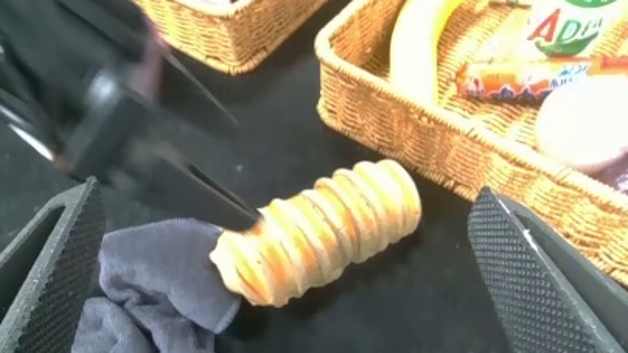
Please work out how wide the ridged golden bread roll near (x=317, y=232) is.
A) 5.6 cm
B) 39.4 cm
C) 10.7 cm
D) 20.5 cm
A) 5.6 cm
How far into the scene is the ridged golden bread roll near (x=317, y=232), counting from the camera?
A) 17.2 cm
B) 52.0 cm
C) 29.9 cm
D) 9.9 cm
C) 29.9 cm
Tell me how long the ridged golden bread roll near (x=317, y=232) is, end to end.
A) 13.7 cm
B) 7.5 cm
A) 13.7 cm
